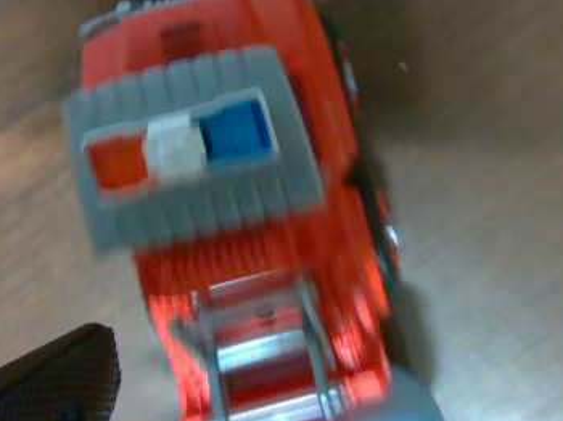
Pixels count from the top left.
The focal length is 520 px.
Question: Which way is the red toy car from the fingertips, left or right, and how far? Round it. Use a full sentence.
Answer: The left/right displacement of the red toy car relative to the tool tip is 0.02 m left.

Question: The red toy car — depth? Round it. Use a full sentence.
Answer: From where the picture was taken, the red toy car is about 0.09 m away.

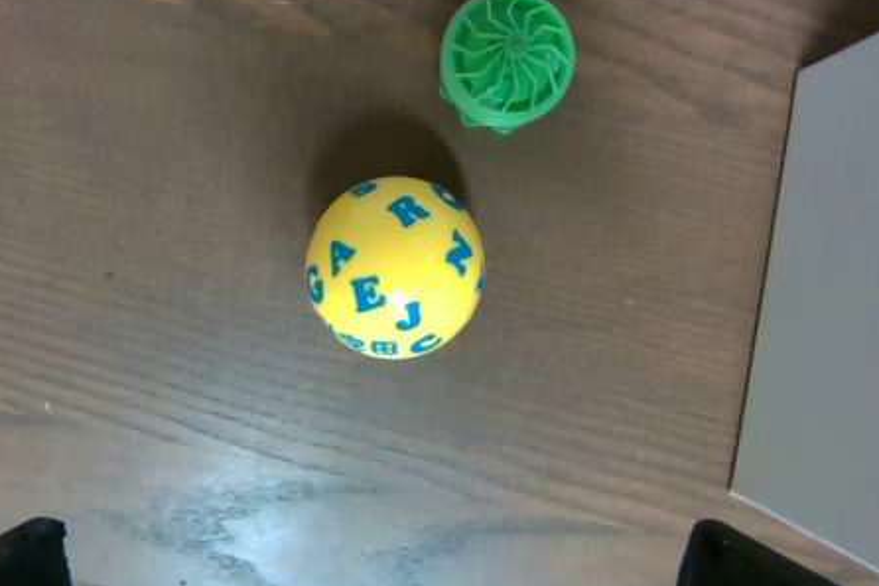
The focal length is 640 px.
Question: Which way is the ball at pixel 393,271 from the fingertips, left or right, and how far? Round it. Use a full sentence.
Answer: The left/right displacement of the ball at pixel 393,271 relative to the tool tip is 0.01 m right.

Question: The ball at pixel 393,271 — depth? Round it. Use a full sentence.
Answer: From where the picture was taken, the ball at pixel 393,271 is about 0.21 m away.

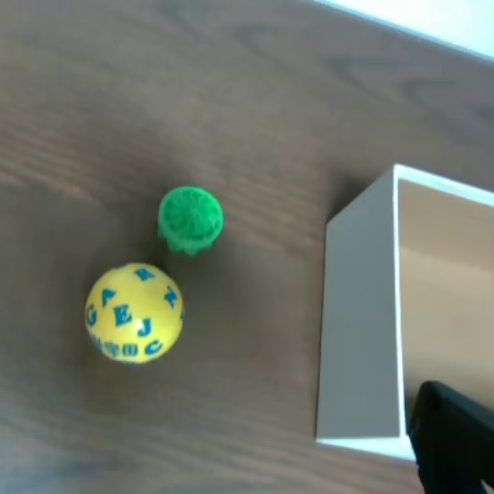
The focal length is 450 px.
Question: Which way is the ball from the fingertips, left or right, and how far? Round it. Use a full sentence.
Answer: The left/right displacement of the ball relative to the tool tip is 0.03 m left.

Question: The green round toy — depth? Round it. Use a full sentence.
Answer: From where the picture was taken, the green round toy is about 0.35 m away.

